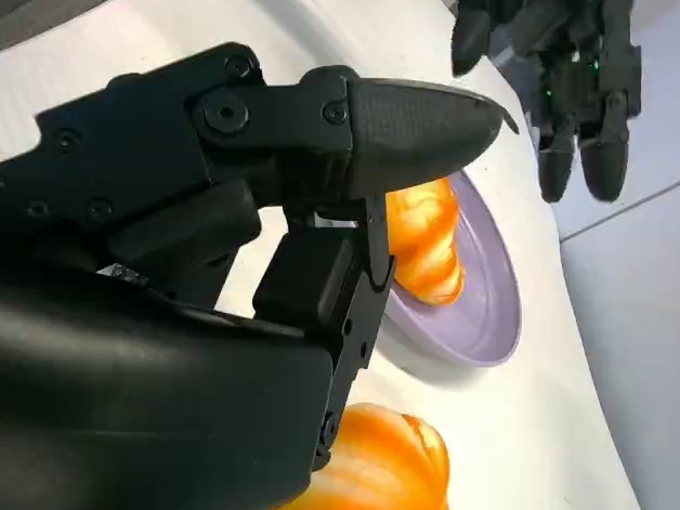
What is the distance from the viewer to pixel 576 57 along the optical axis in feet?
0.87

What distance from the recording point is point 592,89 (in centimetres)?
25.5

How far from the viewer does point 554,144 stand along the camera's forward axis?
10.78 inches

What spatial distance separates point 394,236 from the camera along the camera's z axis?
0.24 m

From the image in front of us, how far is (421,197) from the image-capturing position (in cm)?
25.1

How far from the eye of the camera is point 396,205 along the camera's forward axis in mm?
244

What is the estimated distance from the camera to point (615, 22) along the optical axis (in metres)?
0.25

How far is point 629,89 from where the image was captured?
25.6cm
